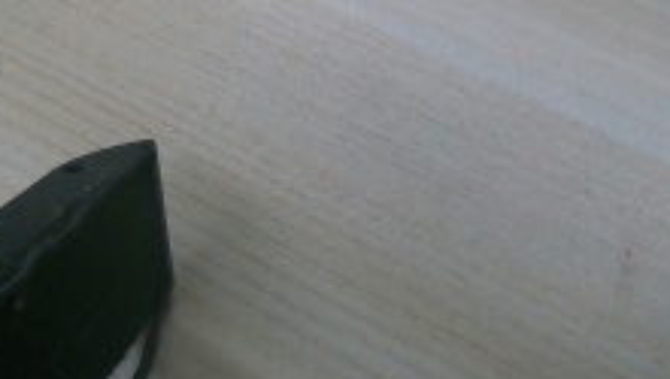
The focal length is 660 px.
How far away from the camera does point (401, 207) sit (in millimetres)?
102

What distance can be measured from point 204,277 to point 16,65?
2.10 inches

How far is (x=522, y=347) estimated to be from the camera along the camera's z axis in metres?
0.093

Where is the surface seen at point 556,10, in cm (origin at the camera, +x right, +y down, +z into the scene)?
(4.0, -3.2, 11.2)

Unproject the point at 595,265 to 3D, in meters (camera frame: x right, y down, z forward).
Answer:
(0.039, 0.011, 0.095)

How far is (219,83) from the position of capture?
0.377 ft

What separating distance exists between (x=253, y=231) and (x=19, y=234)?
1.63 inches

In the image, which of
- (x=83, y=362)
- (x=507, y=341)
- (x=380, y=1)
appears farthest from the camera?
(x=380, y=1)

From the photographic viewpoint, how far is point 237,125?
0.111 m

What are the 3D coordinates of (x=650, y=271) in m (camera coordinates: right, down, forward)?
(0.047, 0.012, 0.094)

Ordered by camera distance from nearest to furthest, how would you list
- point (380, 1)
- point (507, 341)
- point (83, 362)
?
point (83, 362) < point (507, 341) < point (380, 1)

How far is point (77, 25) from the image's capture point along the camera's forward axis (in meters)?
0.123

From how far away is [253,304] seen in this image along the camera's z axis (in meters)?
0.100

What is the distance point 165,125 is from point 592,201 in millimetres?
70

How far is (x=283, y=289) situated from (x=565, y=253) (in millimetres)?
42

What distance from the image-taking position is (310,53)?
4.52 inches

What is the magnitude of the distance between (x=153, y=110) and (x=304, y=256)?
0.121 ft

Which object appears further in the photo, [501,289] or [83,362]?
[501,289]

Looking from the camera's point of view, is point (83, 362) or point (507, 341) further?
point (507, 341)

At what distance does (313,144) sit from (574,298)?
0.047 metres

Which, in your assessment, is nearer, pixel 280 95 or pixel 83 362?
pixel 83 362

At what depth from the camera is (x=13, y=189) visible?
11.2 cm

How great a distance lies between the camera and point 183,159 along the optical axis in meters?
0.110
